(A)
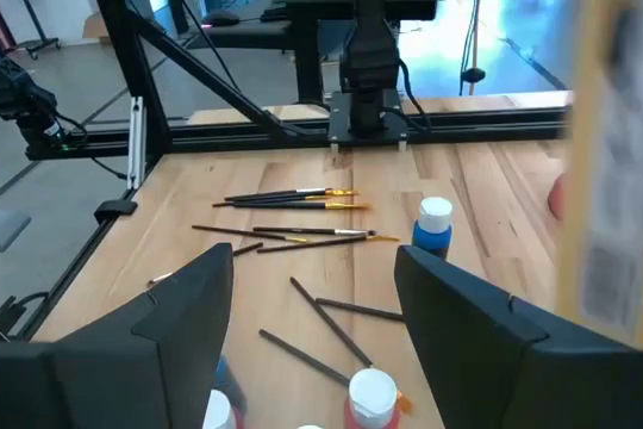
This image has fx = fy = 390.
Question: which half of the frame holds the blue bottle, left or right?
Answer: right

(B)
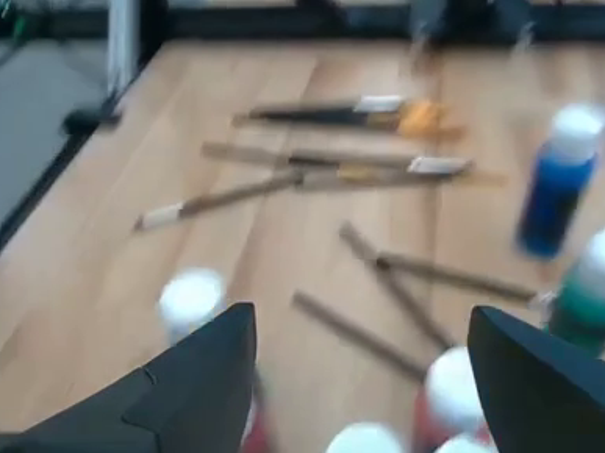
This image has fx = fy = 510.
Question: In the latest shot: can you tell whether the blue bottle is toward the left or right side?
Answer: right

